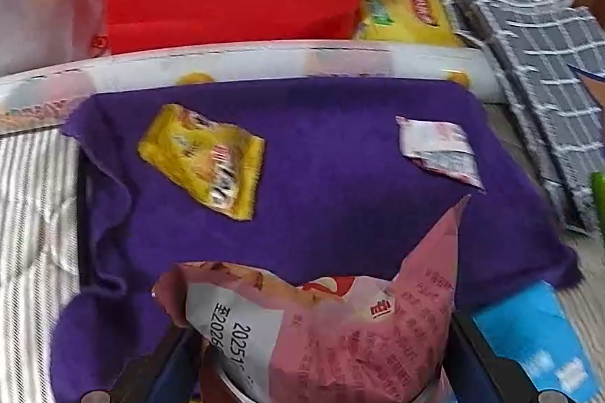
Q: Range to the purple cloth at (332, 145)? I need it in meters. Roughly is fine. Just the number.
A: 0.33
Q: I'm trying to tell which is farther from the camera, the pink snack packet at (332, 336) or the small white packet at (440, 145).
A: small white packet
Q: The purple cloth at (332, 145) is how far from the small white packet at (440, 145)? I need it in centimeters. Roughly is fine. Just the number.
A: 9
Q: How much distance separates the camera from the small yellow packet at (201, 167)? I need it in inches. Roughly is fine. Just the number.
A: 10
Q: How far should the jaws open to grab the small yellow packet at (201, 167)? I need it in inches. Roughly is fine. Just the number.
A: 2
